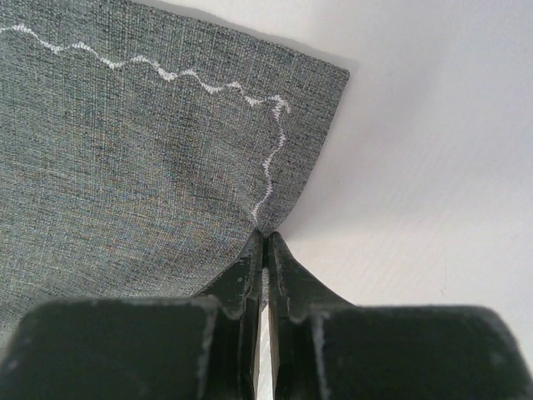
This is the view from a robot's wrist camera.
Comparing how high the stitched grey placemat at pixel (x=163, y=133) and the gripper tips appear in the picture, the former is higher.
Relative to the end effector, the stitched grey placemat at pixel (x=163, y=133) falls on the left.
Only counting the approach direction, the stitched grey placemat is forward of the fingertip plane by 19 mm.
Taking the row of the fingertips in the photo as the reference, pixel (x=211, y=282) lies below it.
